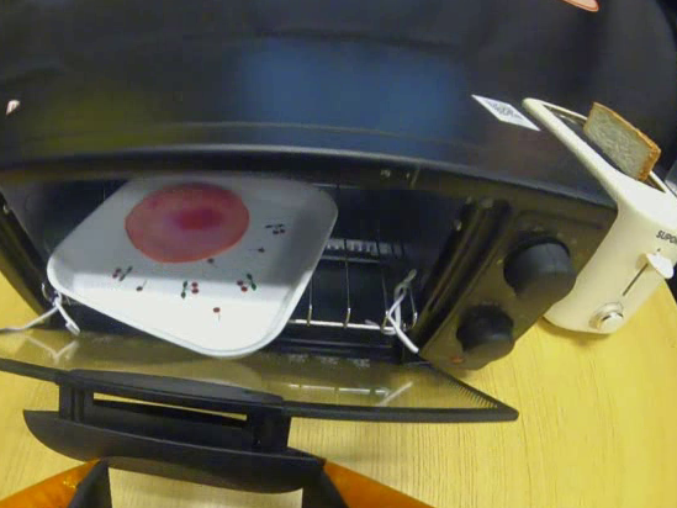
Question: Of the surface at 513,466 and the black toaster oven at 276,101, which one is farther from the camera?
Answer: the surface at 513,466

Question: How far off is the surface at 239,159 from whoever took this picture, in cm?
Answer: 13.2cm

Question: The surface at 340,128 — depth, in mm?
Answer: 150mm

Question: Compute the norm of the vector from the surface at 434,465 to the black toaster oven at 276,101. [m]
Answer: 0.251m

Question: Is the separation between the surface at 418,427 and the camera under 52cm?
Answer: yes

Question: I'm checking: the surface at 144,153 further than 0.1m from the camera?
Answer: yes

